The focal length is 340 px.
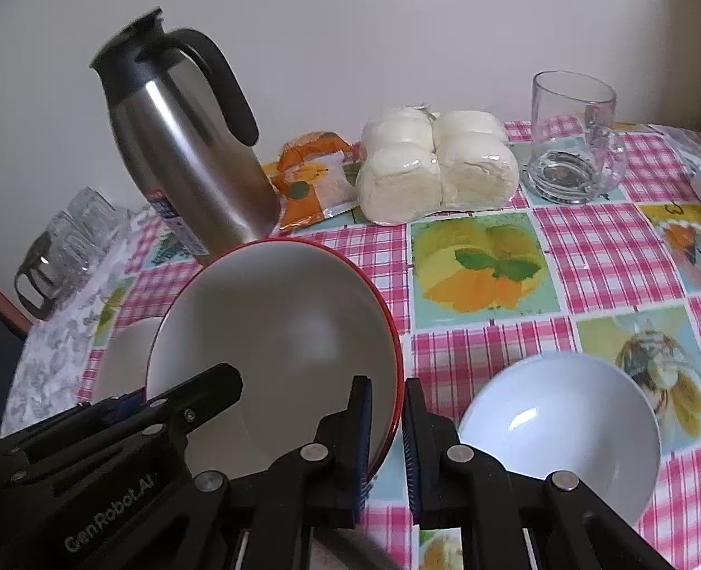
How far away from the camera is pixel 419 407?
9.7cm

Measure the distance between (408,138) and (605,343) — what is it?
0.794 feet

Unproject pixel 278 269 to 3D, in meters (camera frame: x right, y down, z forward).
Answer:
(-0.033, -0.007, 0.153)

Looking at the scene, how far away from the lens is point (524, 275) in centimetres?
25.2

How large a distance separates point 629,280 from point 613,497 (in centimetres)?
18.1

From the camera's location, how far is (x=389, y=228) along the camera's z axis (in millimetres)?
328

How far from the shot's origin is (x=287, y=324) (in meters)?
0.170

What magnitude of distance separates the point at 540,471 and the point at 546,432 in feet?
0.081

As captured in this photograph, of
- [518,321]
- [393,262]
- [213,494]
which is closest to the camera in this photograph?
[213,494]

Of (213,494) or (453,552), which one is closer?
(213,494)

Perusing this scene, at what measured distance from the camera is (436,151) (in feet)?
0.929

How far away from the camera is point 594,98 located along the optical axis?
0.233m

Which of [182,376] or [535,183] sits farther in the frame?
[535,183]

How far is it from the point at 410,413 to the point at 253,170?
1.054 ft

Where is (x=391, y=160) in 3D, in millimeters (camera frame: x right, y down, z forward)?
(34, -106, 277)

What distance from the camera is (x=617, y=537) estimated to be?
0.123 ft

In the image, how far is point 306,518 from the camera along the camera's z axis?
2.42 inches

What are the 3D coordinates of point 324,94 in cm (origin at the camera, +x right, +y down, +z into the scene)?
(-4.0, -25.8, 41.5)

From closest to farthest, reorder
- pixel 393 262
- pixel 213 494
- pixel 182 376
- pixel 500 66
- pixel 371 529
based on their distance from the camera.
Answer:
pixel 213 494, pixel 182 376, pixel 371 529, pixel 393 262, pixel 500 66

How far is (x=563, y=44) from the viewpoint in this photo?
1.005ft

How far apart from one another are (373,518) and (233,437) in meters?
0.107

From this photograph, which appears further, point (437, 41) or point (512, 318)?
point (437, 41)

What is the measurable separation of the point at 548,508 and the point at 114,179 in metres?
0.729
